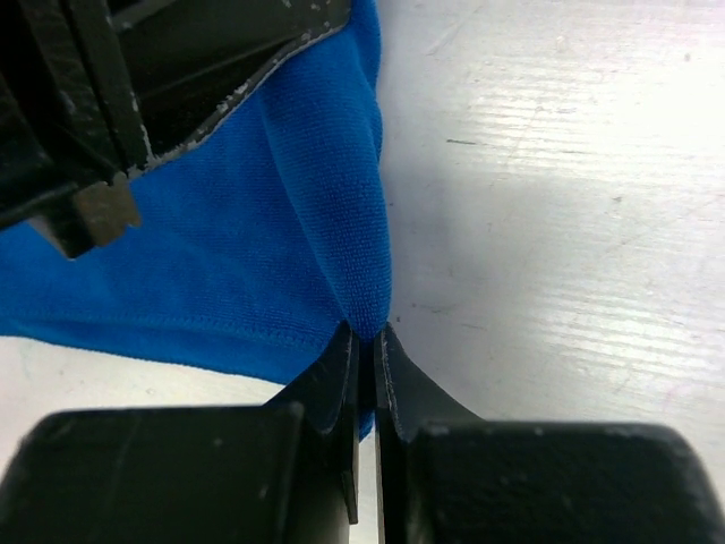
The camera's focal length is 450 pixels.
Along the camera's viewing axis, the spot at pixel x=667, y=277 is 5 inches out.
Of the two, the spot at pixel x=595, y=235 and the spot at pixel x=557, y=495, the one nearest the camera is the spot at pixel x=557, y=495.
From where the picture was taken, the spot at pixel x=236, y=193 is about 7 inches away.
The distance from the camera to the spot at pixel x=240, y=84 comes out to 4 inches.
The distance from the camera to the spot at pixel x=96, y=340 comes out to 8 inches.
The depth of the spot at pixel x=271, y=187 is 6 inches.
